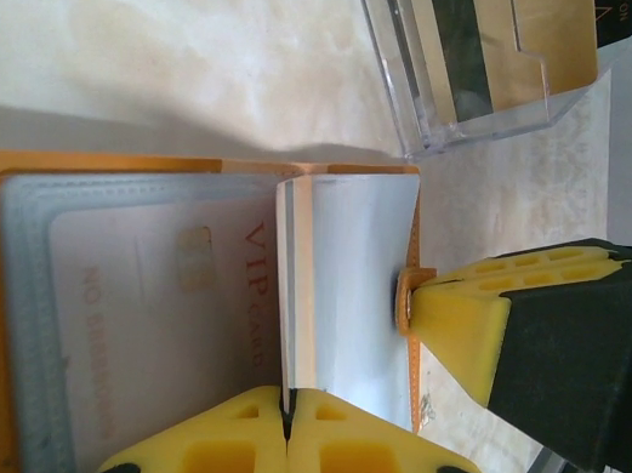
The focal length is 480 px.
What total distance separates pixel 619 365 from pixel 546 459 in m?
0.294

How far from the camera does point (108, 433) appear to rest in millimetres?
74

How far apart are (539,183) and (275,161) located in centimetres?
25.8

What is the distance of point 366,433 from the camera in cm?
7.3

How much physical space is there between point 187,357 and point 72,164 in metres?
0.040

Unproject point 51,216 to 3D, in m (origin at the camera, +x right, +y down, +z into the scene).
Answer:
(-0.037, -0.003, 0.065)

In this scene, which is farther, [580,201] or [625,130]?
[625,130]

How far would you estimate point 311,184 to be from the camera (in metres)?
0.110

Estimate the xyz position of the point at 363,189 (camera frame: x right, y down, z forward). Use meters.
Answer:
(0.013, -0.013, 0.134)

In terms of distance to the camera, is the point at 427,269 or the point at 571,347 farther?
the point at 427,269

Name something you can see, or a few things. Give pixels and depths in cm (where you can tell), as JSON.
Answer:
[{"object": "clear tray", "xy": [461, 56]}, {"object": "table", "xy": [123, 29], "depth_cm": 9.1}, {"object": "pale card marked VIP", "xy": [158, 297], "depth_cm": 8.1}, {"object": "thin grey-silver card", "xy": [348, 273], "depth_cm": 13.1}]

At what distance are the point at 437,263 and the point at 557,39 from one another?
0.093 m

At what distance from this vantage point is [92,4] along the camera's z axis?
8.6 centimetres

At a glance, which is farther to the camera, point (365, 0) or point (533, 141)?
point (533, 141)

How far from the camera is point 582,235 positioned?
448 mm

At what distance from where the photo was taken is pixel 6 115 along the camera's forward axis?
7.5 cm

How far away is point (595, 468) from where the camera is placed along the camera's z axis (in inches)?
5.44

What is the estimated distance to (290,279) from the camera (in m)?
0.103
